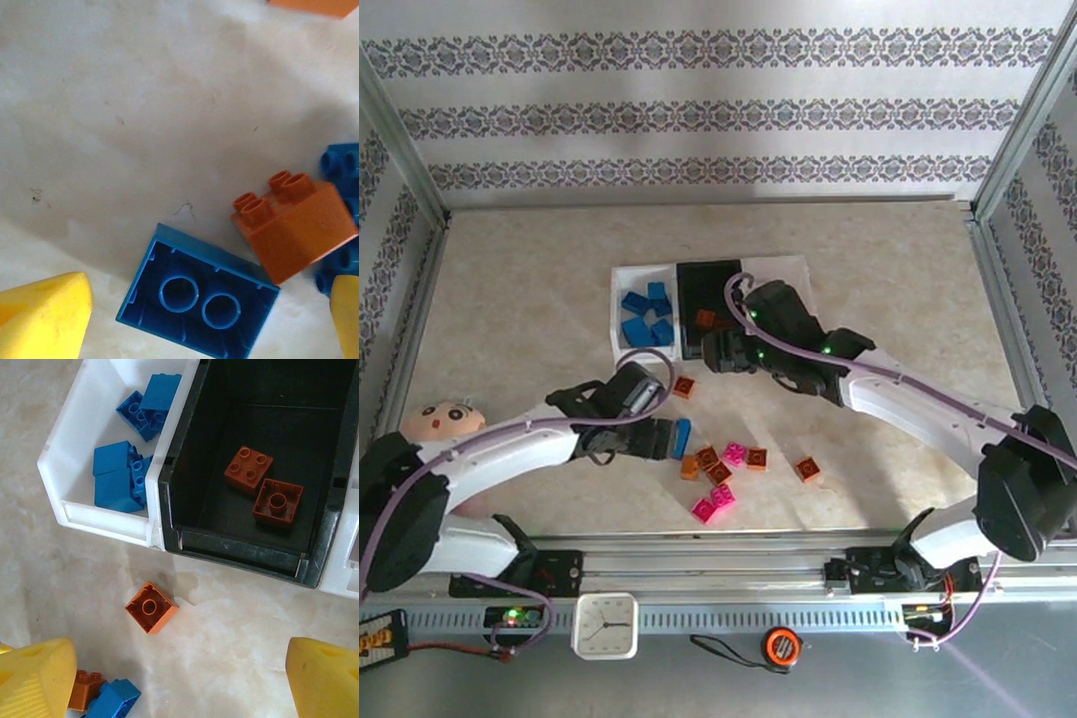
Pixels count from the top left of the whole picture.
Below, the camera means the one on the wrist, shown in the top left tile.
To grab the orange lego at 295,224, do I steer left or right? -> right
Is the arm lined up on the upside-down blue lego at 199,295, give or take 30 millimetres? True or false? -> true
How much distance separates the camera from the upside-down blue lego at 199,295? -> 106 millimetres
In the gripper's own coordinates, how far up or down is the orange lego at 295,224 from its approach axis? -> 20 millimetres up
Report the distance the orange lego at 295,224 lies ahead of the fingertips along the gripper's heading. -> 7 millimetres
